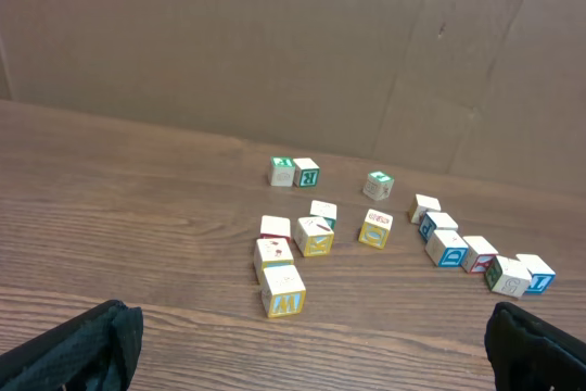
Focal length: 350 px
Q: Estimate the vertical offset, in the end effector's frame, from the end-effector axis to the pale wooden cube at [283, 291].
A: down by 125 mm
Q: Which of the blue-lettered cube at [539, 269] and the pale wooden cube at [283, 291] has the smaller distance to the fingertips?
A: pale wooden cube
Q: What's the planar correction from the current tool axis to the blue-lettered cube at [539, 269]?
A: right by 258 mm, then down by 165 mm
